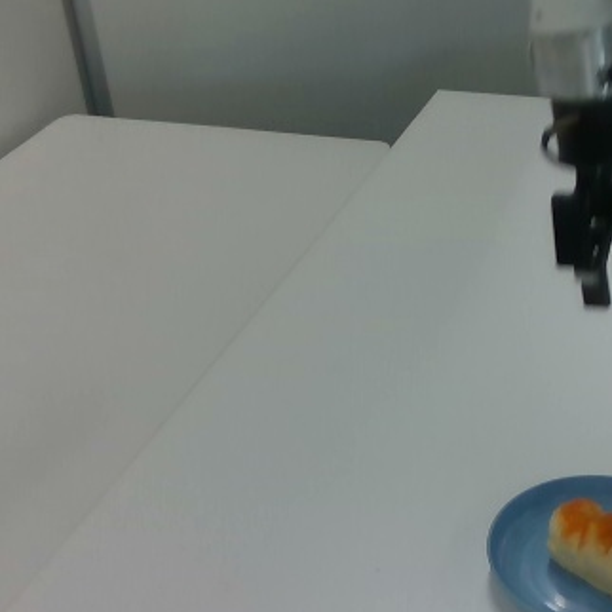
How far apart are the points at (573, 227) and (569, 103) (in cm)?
9.2
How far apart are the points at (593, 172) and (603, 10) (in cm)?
11.9
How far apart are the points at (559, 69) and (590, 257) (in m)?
0.14
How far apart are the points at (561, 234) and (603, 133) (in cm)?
7.9
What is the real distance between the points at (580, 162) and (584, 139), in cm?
1.8
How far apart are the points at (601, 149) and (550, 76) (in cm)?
6.5
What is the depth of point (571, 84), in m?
0.83
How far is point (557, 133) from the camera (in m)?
0.88
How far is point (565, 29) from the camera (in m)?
0.81
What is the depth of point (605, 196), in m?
0.88
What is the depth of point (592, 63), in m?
0.82
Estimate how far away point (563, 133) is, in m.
0.87
